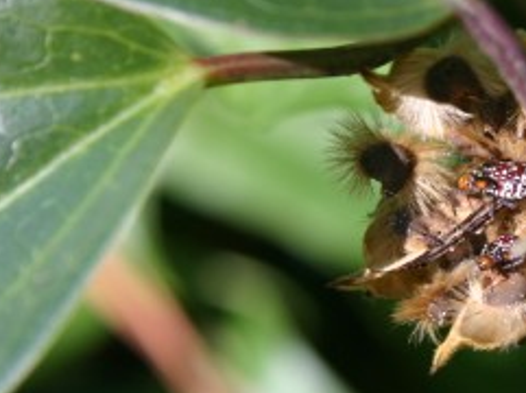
Q1. Estimate depth: the dried seed pod at 485,204. (Unit: inches) Leave out the unit.
A1. 9.2

Q2. is pixel 481,75 closer than 5.8 inches to the camera
(yes/no)
A2. no

Q3. Relative to the camera, is pixel 428,14 nearer than pixel 129,280? (yes/no)
A3. yes

Q4. Under 9.4 inches from the camera, pixel 326,306? (yes/no)
A4. no

Q5. I want to know how far the dried seed pod at 485,204 is from pixel 428,14. (Unit: inches) Leave out the unit.
A5. 0.9

Q6. In three-dimensional space, how far apart are pixel 129,280 and pixel 326,306 in inches? Leave out the unit.
A6. 1.0

